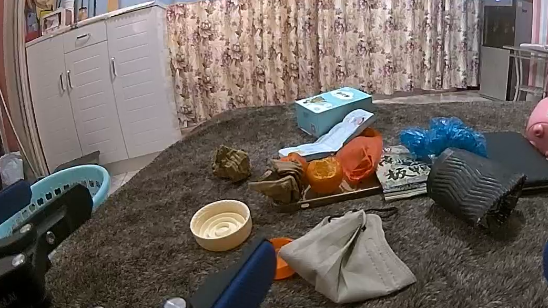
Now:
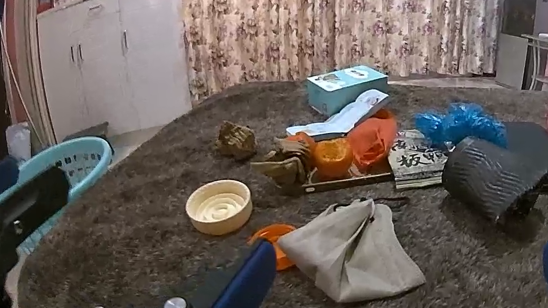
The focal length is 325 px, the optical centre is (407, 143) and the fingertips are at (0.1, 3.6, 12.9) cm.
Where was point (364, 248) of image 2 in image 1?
[358, 255]
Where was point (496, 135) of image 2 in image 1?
[476, 145]
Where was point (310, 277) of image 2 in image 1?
[310, 283]
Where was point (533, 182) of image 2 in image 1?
[510, 185]
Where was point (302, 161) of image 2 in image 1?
[296, 179]
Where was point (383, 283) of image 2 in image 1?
[377, 284]
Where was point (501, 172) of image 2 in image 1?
[480, 178]
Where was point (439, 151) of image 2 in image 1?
[424, 163]
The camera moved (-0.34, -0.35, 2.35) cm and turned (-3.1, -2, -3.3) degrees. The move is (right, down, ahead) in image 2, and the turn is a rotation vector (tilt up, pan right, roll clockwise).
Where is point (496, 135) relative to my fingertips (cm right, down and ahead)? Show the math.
Match in image 1: (476, 145)
Lens distortion: small
Without the rotation = (476, 145) rotated by (3.1, 2, 3.3) degrees = (488, 132)
Disparity in x = 488 − 496 = -8 px, too small to triangulate
Estimated depth ≈ 34.0 cm
Right of the camera ≈ 9.6 cm
Down from the camera ≈ -0.9 cm
Offset = (right, down, depth) − fingertips = (9.6, -0.9, 34.0) − (0.1, 3.6, 12.9) = (9.5, -4.5, 21.1) cm
Between the fingers? no
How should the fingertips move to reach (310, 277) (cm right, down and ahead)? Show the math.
Match in image 1: (310, 283)
Lens distortion: large, but it mostly cancels out here
Without the rotation = (310, 283) rotated by (3.1, 2, 3.3) degrees = (317, 256)
Disparity in y = 256 − 277 = -21 px
Pixels from centre = 256 − 143 = 113 px
Depth = (focal length × move down − pixels from centre × move ahead) / disparity = (325 × (-0.35) − 113 × 2.35) / (-21) = (-113.75 − 265.55) / (-21) = -379.3 / (-21) = 18.1 cm
Right of the camera ≈ -5.9 cm
Down from the camera ≈ 8.2 cm
Offset = (right, down, depth) − fingertips = (-5.9, 8.2, 18.1) − (0.1, 3.6, 12.9) = (-6.0, 4.6, 5.2) cm
Between the fingers? no
